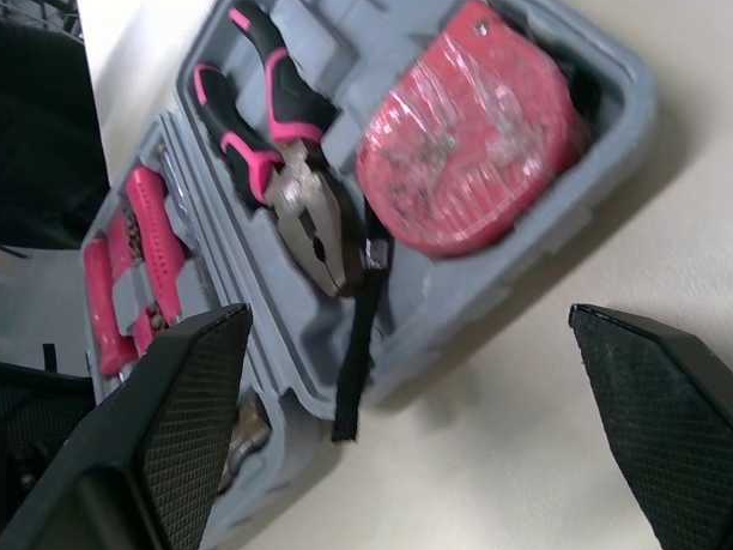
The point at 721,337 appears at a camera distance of 82 mm.
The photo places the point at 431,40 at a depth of 133 mm.
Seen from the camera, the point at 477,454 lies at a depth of 115 mm.
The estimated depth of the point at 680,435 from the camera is 66 mm.
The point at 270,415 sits 147 mm from the camera.
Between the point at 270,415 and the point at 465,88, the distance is 110 mm.
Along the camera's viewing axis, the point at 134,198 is 249 mm out.
